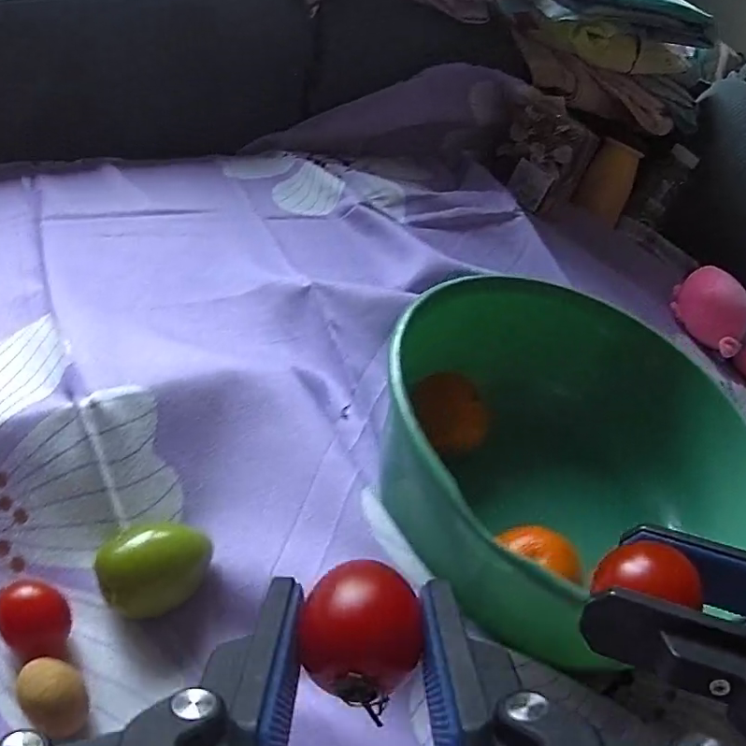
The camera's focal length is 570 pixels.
If I stand where the camera is, which way do I move my hand to go from the tomato at (363, 625) to the green fruit at (150, 570), left or right? -> left
If the image were mirrored left-to-right, which side would the green fruit at (150, 570) be on relative to the tomato at (363, 625), left or right? -> right
If a sensor reports each object's distance from the lens in meters, which reading would be higher, the green fruit at (150, 570) or the tomato at (363, 625)? -> the green fruit
